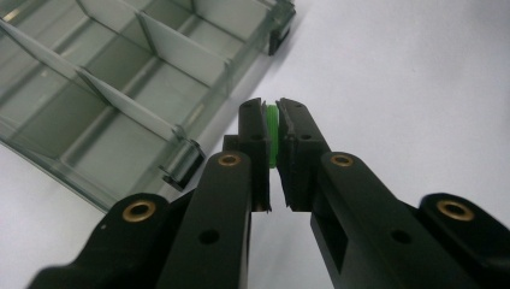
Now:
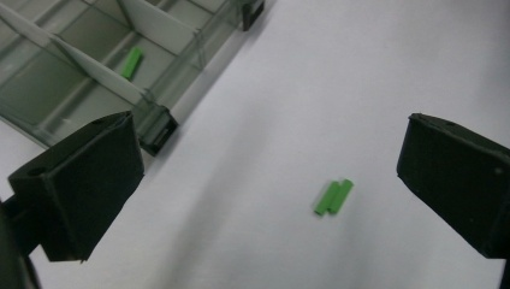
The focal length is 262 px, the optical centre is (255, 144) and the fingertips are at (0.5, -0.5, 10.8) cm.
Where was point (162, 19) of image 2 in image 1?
[191, 48]
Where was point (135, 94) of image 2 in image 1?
[166, 130]
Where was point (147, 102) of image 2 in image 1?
[177, 138]
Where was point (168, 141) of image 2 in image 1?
[196, 174]
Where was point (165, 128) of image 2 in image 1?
[194, 162]
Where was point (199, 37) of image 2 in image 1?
[229, 68]
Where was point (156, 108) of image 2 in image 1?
[188, 145]
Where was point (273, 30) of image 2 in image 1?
[299, 53]
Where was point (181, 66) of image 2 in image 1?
[211, 98]
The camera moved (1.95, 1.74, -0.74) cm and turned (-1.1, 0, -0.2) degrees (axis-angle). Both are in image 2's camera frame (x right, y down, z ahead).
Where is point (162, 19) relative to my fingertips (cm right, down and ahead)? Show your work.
Same point in image 1: (191, 48)
Lens distortion: small
With the camera's turn undone = (191, 48) rotated by (1.1, 0, 0.2) degrees = (191, 42)
Shift in x = 191 - 162 = 29 px
Pixels from centre = 191 - 255 = -64 px
Depth = (focal length * move right - pixels from centre * move ahead) / shift = (262 * 1.95 - (-64) * (-0.74)) / 29 = (510.9 - 47.36) / 29 = 463.54 / 29 = 16.0 cm
Right of the camera = (x - centre x) * depth / focal length = (162 - 255) * 16.0 / 262 = -5.7 cm
Down from the camera = (y - centre y) * depth / focal length = (19 - 144) * 16.0 / 262 = -7.6 cm
From the fingertips = (right, down, depth) - fingertips = (-5.7, -7.6, 16.0) - (0.5, -0.5, 10.8) = (-6.2, -7.1, 5.2) cm
Between the fingers? no
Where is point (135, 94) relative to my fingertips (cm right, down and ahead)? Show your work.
Same point in image 1: (166, 130)
Lens distortion: small
With the camera's turn undone = (166, 130) rotated by (1.1, 0, 0.2) degrees = (166, 125)
Shift in x = 166 - 135 = 31 px
Pixels from centre = 166 - 255 = -89 px
Depth = (focal length * move right - pixels from centre * move ahead) / shift = (262 * 1.95 - (-89) * (-0.74)) / 31 = (510.9 - 65.86) / 31 = 445.04 / 31 = 14.4 cm
Right of the camera = (x - centre x) * depth / focal length = (135 - 255) * 14.4 / 262 = -6.6 cm
Down from the camera = (y - centre y) * depth / focal length = (94 - 144) * 14.4 / 262 = -2.7 cm
From the fingertips = (right, down, depth) - fingertips = (-6.6, -2.7, 14.4) - (0.5, -0.5, 10.8) = (-7.1, -2.2, 3.6) cm
Between the fingers? no
